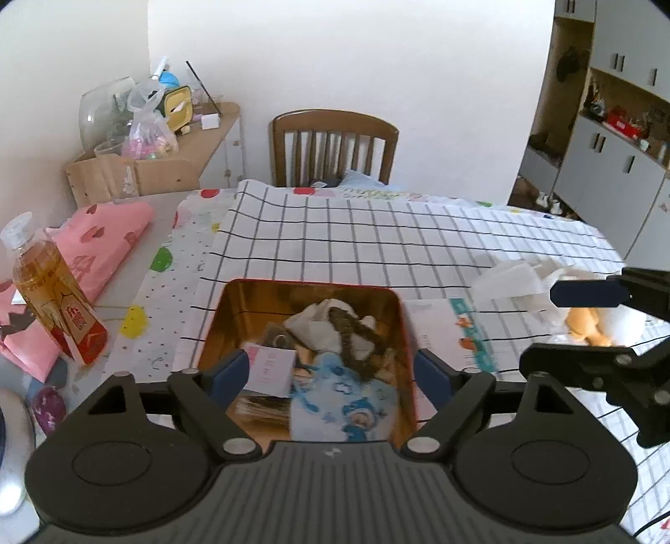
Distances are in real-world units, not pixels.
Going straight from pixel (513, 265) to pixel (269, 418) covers 38 centimeters.
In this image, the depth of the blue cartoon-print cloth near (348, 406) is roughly 25 centimeters.
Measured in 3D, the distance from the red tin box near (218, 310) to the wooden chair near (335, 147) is 97 centimeters.
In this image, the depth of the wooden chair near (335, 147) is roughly 109 centimeters.
